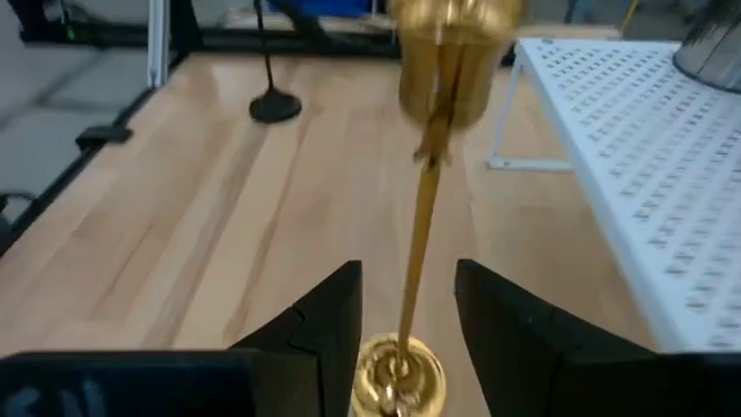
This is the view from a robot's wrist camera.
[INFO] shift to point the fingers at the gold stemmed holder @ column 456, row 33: Right: 1 centimetre; up: 6 centimetres.
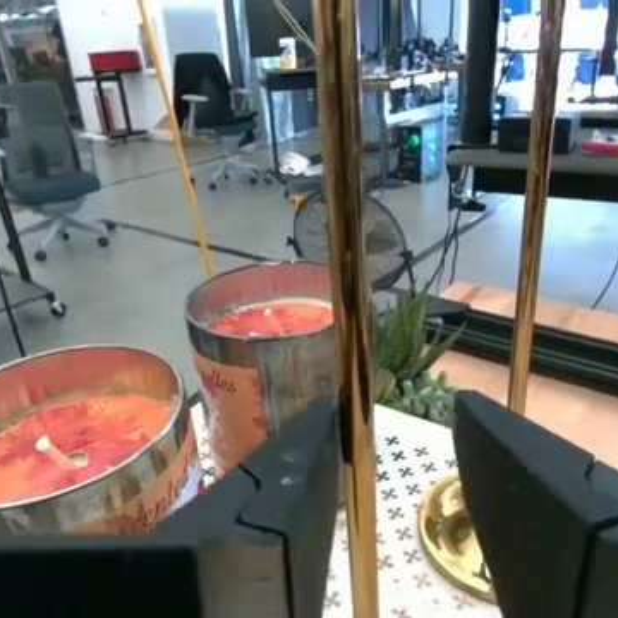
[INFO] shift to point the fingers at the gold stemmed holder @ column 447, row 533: Right: 3 centimetres; down: 10 centimetres.
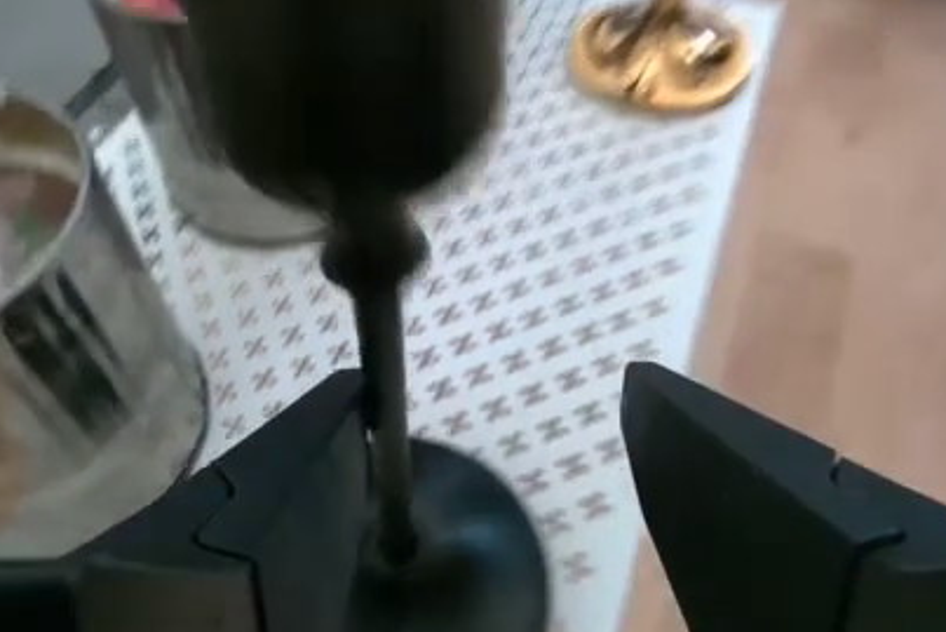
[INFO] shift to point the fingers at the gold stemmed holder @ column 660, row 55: Right: 8 centimetres; up: 3 centimetres.
